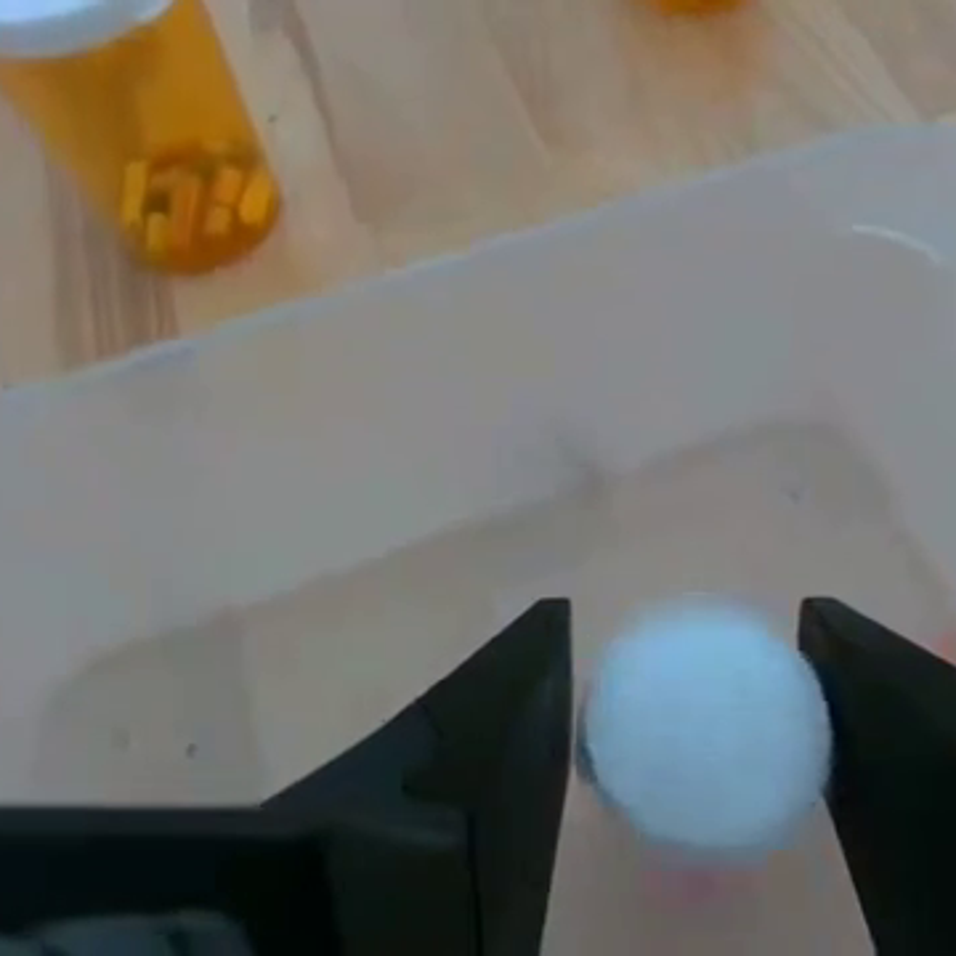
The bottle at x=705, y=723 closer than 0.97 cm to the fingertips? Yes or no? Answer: no
